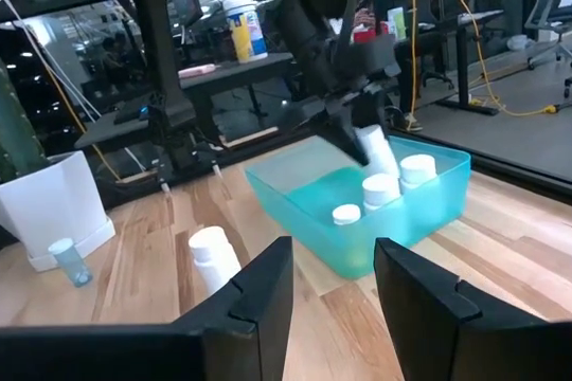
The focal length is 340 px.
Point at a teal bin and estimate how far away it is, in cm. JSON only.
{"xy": [305, 180], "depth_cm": 56.4}
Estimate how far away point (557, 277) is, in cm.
28.3
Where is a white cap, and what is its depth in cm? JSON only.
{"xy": [347, 212], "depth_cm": 33.2}
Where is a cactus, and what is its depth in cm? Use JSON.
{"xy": [1, 130], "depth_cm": 46.1}
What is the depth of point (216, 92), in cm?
116.0
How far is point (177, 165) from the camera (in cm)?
71.3
